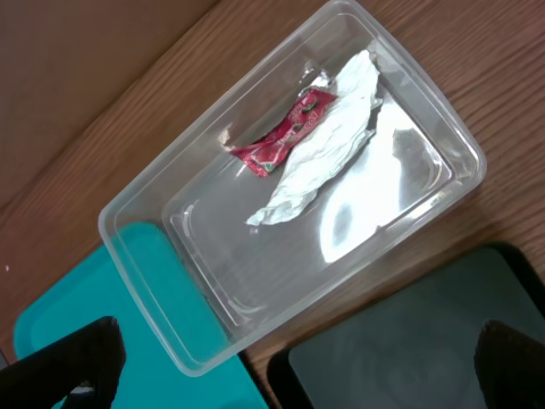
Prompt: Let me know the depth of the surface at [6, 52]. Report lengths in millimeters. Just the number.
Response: 373

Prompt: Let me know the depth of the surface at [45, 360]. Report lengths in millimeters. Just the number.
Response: 72

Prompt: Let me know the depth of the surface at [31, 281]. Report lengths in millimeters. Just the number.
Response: 559

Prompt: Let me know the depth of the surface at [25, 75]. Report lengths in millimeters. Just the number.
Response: 407

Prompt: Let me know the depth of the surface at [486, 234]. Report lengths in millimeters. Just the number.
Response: 342

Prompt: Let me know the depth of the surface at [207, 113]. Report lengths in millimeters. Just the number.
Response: 332

